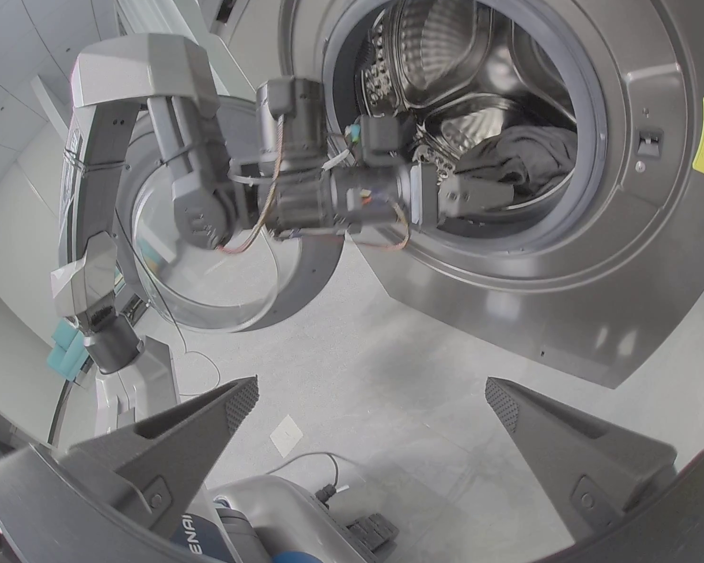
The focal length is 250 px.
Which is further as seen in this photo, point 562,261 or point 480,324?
point 480,324

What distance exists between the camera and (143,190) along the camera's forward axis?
30.2 centimetres

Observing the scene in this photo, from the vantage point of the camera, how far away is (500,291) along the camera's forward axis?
0.332 m

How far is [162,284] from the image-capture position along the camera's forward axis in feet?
1.345

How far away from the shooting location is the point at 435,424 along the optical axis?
46.3 centimetres

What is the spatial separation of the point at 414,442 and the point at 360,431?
0.130 meters

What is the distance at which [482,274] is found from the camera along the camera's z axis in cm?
33.7

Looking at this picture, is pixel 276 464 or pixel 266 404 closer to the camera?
pixel 276 464

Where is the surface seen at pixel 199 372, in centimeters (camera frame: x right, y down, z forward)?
(-67.4, 41.5, 97.3)

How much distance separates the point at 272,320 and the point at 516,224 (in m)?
0.485

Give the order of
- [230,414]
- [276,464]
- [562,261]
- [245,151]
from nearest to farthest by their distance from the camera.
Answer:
[230,414] < [562,261] < [245,151] < [276,464]

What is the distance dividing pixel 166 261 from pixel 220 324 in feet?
0.513

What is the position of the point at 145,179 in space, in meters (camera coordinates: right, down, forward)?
(-0.322, -0.147, 0.294)

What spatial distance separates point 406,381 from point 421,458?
0.175 metres

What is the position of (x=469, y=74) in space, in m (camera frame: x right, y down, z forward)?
(0.217, -0.381, 0.331)

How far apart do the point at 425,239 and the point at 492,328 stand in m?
0.234

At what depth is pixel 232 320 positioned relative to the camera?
1.541 feet

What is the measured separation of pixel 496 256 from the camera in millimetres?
285

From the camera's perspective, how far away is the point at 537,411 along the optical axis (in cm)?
6.4

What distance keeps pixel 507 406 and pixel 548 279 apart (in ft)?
0.814

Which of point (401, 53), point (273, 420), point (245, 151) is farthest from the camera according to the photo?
point (273, 420)

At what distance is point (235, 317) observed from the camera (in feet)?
1.561
